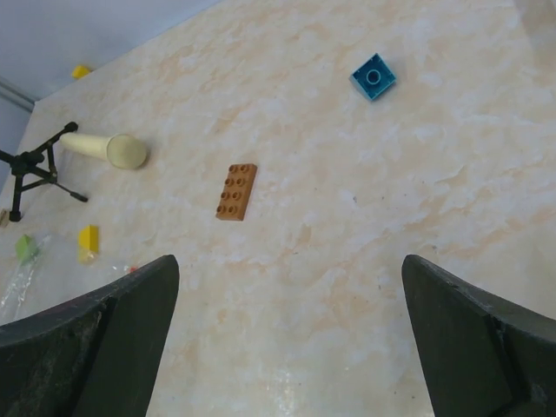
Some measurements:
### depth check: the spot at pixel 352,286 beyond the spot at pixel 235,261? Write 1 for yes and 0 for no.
0

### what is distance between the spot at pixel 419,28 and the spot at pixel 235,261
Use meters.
Just about 0.303 m.

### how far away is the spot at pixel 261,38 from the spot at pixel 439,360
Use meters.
About 0.493 m.

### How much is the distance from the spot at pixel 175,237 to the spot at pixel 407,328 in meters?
~0.282 m

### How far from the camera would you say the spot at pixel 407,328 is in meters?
Roughly 0.274 m from the viewpoint.

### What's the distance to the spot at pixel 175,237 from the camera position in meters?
The depth is 0.447 m.

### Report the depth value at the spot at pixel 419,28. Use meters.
The depth is 0.375 m.

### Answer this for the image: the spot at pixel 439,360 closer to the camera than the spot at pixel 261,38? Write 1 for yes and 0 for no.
1

